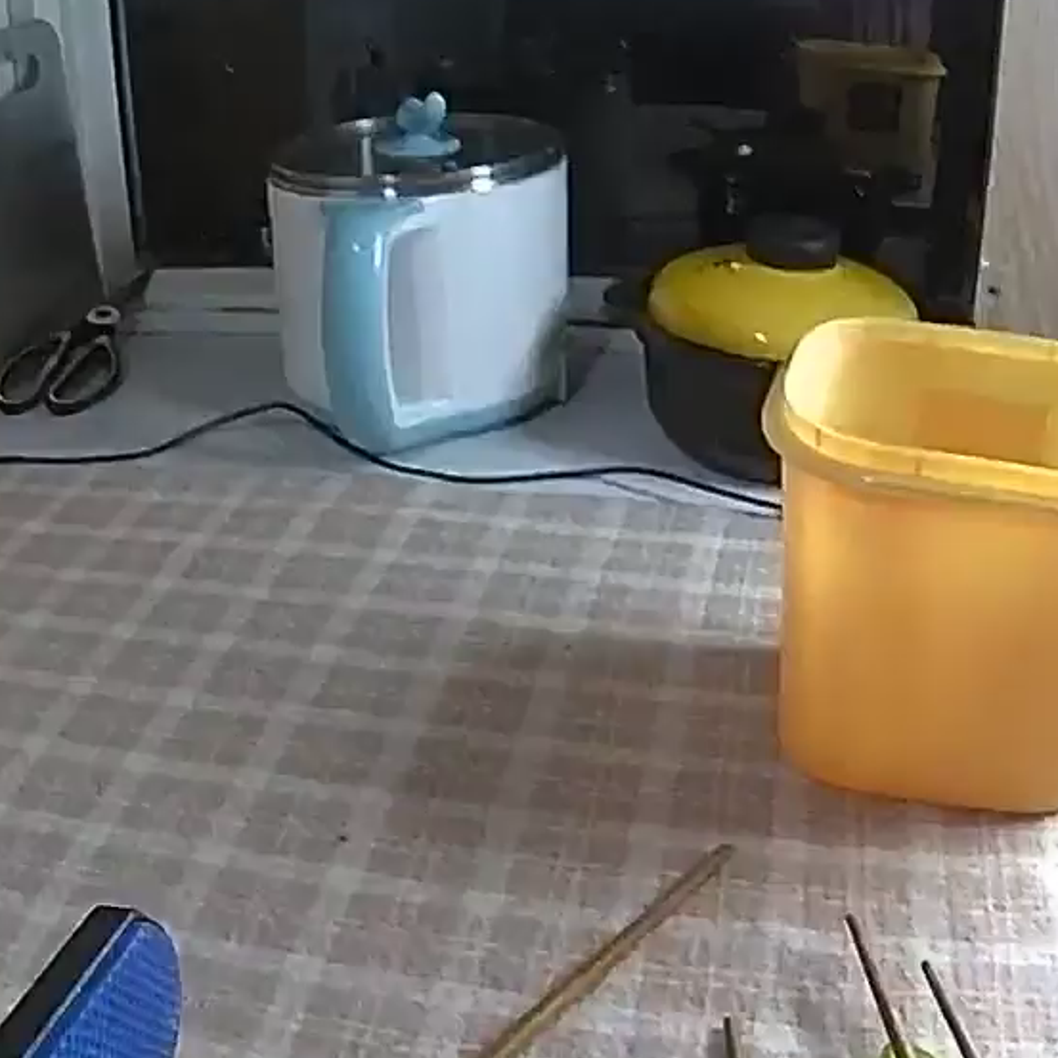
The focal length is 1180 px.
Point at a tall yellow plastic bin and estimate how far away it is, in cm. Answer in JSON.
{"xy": [988, 584], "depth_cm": 34.4}
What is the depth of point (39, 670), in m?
0.456
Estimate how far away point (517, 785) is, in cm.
41.4
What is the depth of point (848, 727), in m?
0.396
